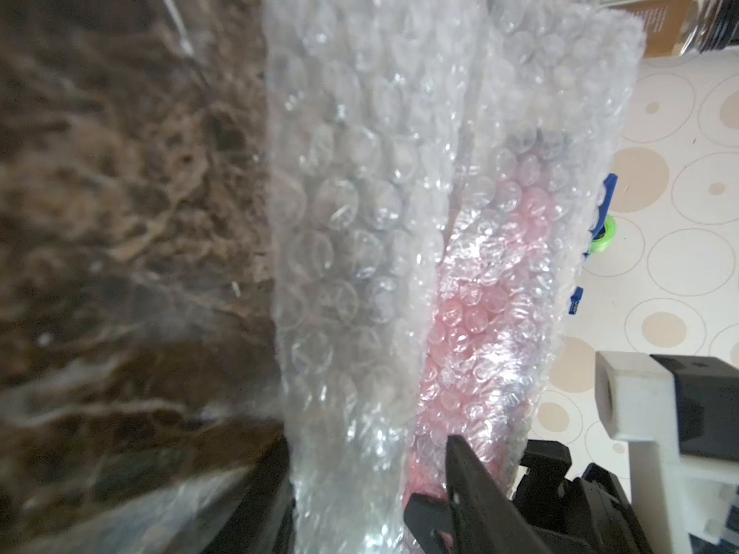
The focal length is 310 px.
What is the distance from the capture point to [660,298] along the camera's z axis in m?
0.529

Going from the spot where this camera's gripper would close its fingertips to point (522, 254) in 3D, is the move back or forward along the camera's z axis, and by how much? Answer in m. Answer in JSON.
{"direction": "forward", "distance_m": 0.029}

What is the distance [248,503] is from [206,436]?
0.66 inches

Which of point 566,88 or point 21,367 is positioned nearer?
point 21,367

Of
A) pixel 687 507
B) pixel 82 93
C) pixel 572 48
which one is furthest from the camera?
pixel 687 507

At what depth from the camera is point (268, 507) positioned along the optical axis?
0.222 feet

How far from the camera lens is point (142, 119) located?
1.84 inches

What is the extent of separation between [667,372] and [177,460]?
170mm

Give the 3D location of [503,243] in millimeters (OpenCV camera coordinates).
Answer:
(54, -12, 123)

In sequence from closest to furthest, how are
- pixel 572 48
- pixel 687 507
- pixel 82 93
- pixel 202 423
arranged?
1. pixel 82 93
2. pixel 202 423
3. pixel 572 48
4. pixel 687 507

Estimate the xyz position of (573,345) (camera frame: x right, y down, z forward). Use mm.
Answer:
(402, 125, 607)

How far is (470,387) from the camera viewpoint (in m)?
0.140

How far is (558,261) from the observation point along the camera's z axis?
0.125 meters

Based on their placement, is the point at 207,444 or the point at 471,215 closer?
the point at 207,444

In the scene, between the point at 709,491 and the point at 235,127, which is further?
the point at 709,491

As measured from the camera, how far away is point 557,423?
0.635m

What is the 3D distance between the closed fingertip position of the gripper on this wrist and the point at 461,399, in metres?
0.062

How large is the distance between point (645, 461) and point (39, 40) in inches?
8.14

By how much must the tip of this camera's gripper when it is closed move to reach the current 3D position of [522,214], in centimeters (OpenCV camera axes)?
(5.9, -7.3, 2.4)

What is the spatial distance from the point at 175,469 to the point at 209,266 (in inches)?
1.67

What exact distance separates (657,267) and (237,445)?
0.696 m

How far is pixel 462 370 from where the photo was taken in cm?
13.9

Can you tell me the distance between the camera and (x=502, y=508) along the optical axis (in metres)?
0.066

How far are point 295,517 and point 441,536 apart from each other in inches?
3.78

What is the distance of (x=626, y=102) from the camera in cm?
11.2

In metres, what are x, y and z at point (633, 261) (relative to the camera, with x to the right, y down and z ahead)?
(0.469, -0.027, 0.545)

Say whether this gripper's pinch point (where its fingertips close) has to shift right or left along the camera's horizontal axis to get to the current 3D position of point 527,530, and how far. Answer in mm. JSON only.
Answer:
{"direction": "right", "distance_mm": 31}
